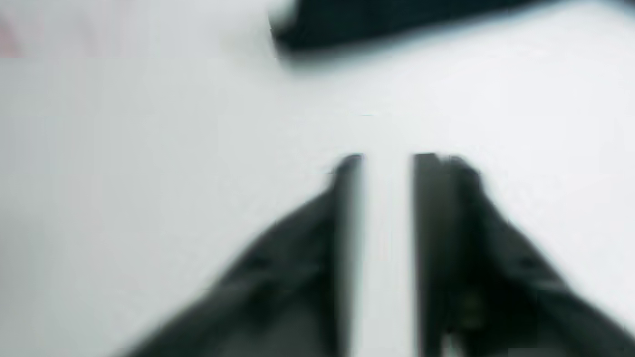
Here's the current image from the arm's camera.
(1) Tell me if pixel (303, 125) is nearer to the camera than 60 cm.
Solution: Yep
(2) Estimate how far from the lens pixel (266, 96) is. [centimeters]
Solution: 25.5 cm or so.
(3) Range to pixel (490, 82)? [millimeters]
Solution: Approximately 243 mm.
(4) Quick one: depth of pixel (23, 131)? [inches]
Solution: 10.4 in, roughly.
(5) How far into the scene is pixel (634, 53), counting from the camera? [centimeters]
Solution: Pixel (634, 53) sits about 23.7 cm away.
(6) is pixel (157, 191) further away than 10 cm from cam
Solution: Yep
